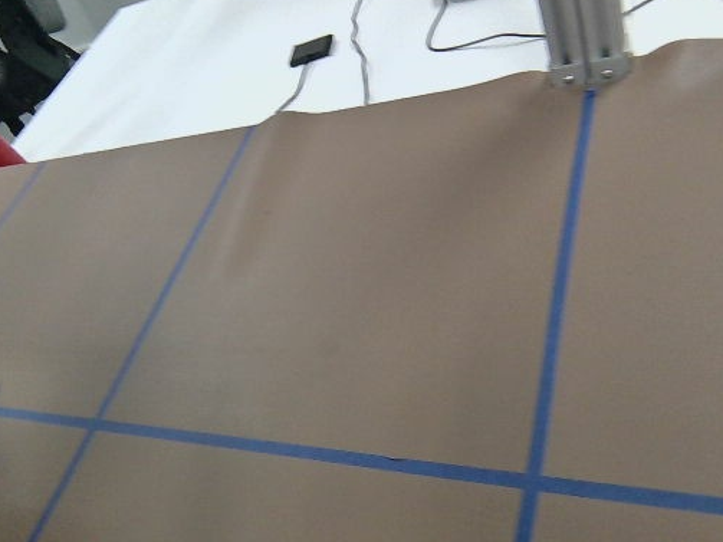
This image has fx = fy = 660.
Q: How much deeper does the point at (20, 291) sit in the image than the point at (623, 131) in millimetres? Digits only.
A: 206
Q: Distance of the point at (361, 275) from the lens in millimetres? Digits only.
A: 562
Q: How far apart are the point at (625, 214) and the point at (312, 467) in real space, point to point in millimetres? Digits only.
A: 294
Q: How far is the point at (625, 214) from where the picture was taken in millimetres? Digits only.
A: 497
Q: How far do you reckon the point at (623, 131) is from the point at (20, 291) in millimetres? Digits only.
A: 653
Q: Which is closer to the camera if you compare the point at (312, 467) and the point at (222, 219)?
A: point at (312, 467)
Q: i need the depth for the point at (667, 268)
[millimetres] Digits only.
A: 459
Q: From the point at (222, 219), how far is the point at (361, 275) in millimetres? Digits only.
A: 198
